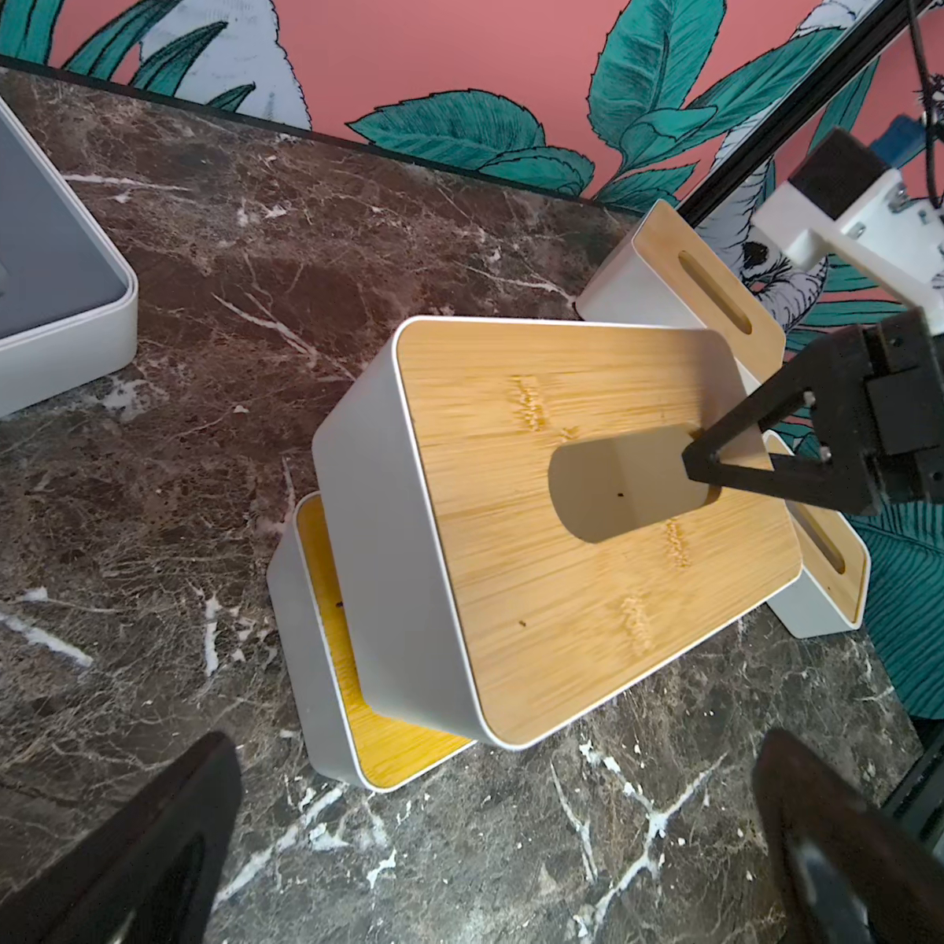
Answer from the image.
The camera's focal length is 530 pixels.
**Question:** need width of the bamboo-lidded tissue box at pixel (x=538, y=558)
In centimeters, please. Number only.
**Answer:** 16.2

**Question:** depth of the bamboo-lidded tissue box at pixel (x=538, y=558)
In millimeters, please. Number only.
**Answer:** 176

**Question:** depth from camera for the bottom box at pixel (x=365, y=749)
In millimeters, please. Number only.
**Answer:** 220

